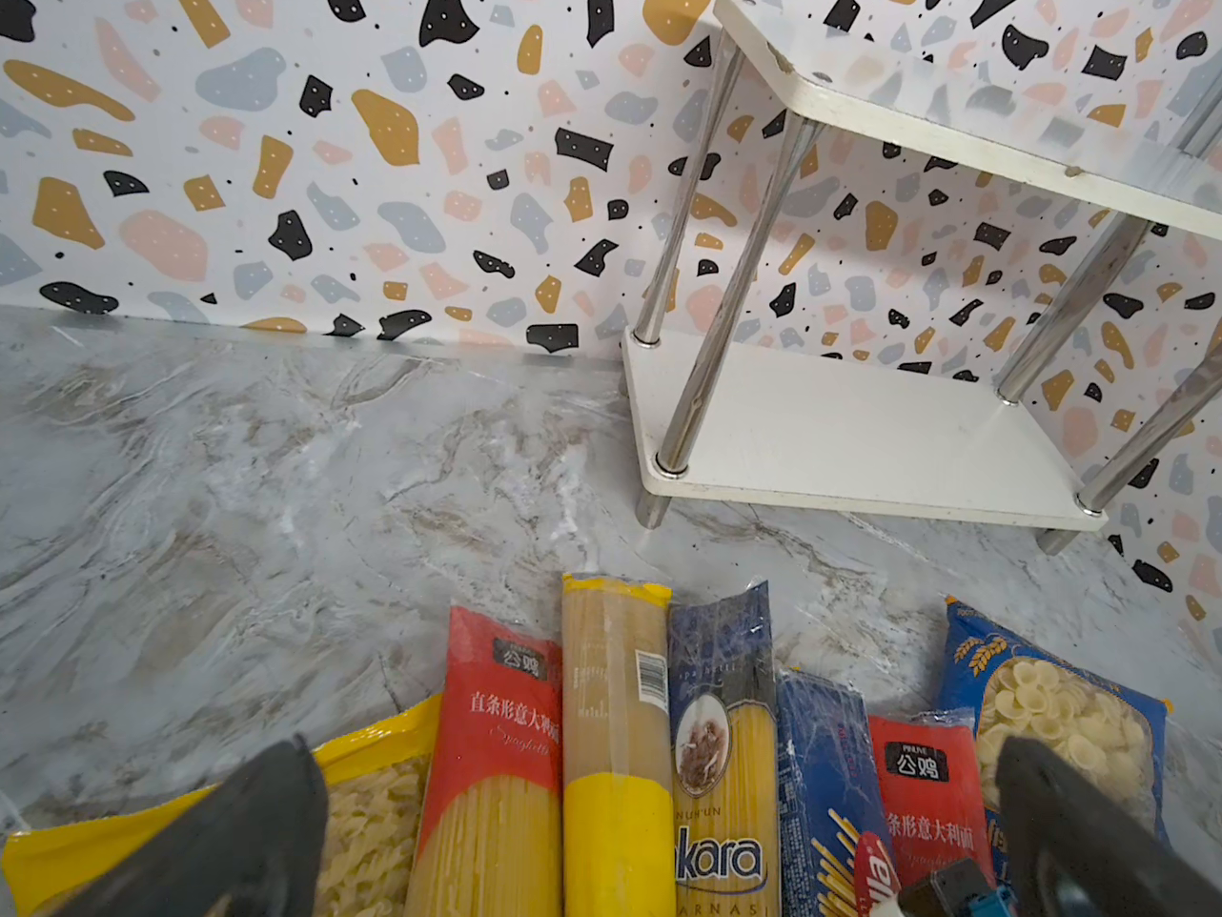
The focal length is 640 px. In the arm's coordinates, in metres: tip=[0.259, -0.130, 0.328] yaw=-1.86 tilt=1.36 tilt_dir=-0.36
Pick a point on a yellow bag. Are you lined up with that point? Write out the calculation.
Yellow bag: at (376, 762)
Spot straight below the gripper: below the picture
Gap right in the picture ≈ -0.075 m
Gap up in the picture ≈ 0.122 m
Picture right, in the arm's axes = (cos(yaw), sin(yaw)) = (cos(-1.86), sin(-1.86)) = (-0.285, -0.958)
Picture up, in the arm's axes = (-sin(yaw), cos(yaw)) = (0.958, -0.285)
Move = gap right * picture right + gap up * picture up = -0.075 * (-0.285, -0.958) + 0.122 * (0.958, -0.285) = (0.138, 0.037) m
Goal = tip + move = (0.259, -0.130) + (0.138, 0.037) = (0.397, -0.093) m
Length of the move = sqrt(0.138^2 + 0.037^2) = 0.143 m
Lined up (within 0.02 m)? 0.143 >= 0.02, so no
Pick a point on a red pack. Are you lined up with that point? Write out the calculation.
Red pack: at (502, 690)
Spot straight below the gripper: below the picture
Gap right in the picture ≈ -0.018 m
Gap up in the picture ≈ 0.158 m
Picture right, in the arm's axes = (cos(yaw), sin(yaw)) = (cos(-1.86), sin(-1.86)) = (-0.285, -0.958)
Picture up, in the arm's axes = (-sin(yaw), cos(yaw)) = (0.958, -0.285)
Move = gap right * picture right + gap up * picture up = -0.018 * (-0.285, -0.958) + 0.158 * (0.958, -0.285) = (0.156, -0.028) m
Goal = tip + move = (0.259, -0.130) + (0.156, -0.028) = (0.415, -0.158) m
Length of the move = sqrt(0.156^2 + (-0.028)^2) = 0.158 m
Lined up (within 0.02 m)? 0.158 >= 0.02, so no
